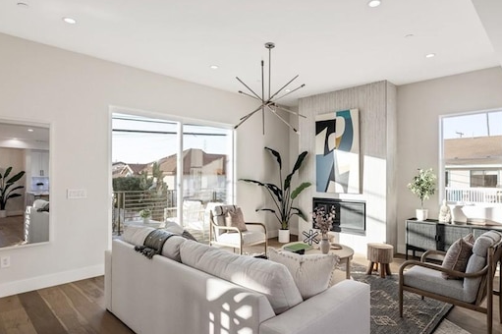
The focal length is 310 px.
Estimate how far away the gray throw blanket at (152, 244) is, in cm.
256.9
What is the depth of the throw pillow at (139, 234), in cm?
286.6
